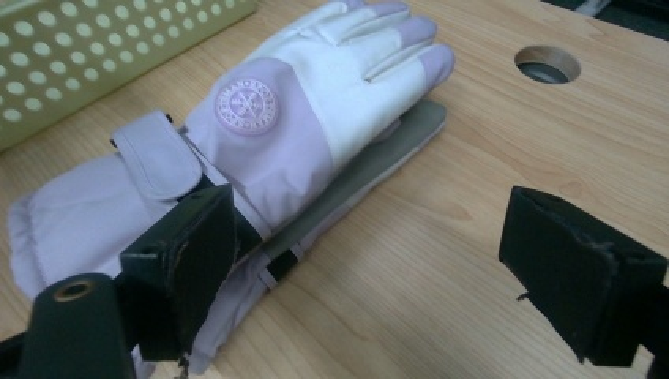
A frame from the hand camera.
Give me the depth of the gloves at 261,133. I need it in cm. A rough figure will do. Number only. 16
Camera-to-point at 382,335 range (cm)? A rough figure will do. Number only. 17
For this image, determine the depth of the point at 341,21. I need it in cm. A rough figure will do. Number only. 19
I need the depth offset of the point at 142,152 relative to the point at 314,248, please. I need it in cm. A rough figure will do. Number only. -5
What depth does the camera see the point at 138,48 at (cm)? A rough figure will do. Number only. 28
